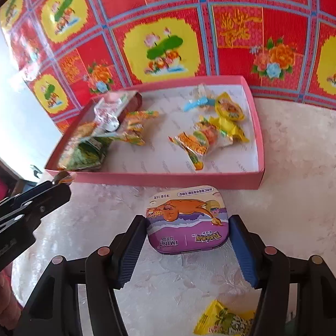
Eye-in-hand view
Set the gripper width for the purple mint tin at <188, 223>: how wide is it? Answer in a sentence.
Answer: My estimate is 5.6 cm.
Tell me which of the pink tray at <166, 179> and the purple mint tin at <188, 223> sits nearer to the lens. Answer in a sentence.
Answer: The purple mint tin is nearer.
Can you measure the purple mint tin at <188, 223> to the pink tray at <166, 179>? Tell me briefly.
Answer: Roughly 4.8 cm.
